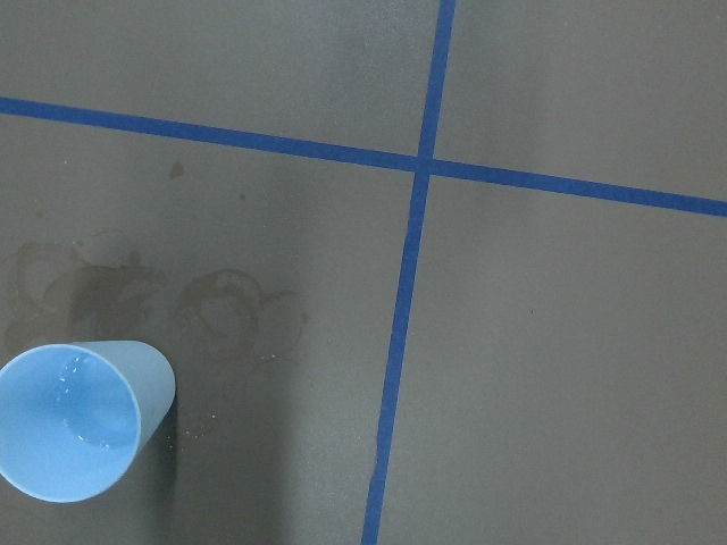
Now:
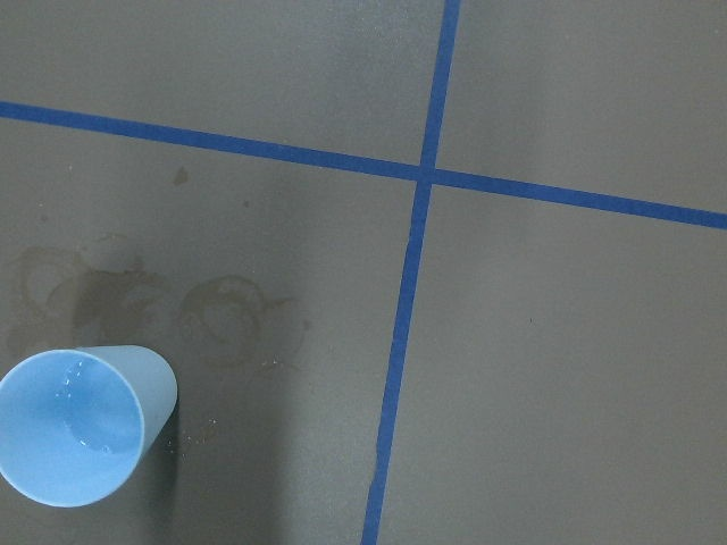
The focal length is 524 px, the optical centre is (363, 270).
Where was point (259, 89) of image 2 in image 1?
[255, 80]
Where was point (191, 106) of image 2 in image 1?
[186, 98]
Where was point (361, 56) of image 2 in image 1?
[358, 46]
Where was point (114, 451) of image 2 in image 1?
[111, 446]
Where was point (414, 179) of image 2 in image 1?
[412, 170]
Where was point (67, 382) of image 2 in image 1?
[64, 377]
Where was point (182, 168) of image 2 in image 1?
[178, 161]
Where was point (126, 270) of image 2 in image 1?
[123, 265]
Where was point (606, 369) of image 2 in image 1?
[607, 360]
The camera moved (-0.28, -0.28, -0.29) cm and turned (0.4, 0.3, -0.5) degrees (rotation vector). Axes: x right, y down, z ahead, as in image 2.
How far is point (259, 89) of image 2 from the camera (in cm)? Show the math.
Same point in image 1: (255, 80)
Lens distortion: small
Corrected for the turn = (255, 80) rotated by (-0.4, -0.3, 0.5) degrees = (254, 83)
Shift in y = 83 - 89 = -6 px, too small to triangulate
Depth by eye ≈ 33.5 cm
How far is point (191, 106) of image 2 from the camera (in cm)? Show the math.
Same point in image 1: (186, 98)
Lens distortion: small
Corrected for the turn = (186, 98) rotated by (-0.4, -0.3, 0.5) degrees = (185, 100)
Shift in x = 185 - 191 = -6 px, too small to triangulate
Depth by eye ≈ 33.4 cm
